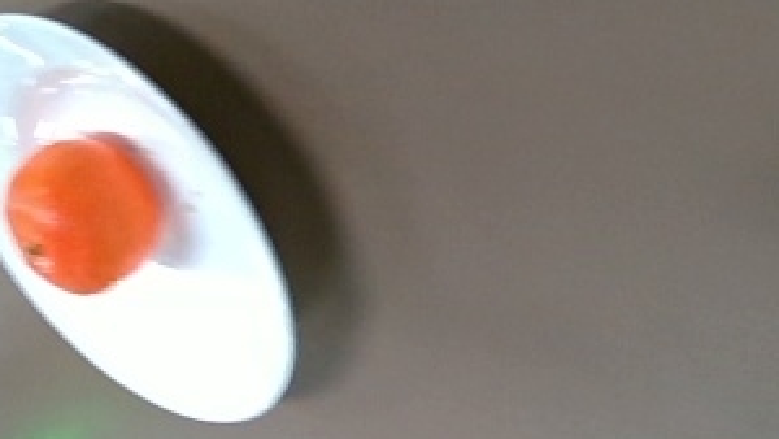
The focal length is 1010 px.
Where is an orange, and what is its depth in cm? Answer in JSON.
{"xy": [86, 214], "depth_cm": 44.5}
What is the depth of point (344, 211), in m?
0.406
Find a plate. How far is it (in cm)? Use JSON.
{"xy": [193, 331], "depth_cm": 50.5}
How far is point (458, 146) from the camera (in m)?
0.349
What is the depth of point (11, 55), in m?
0.446
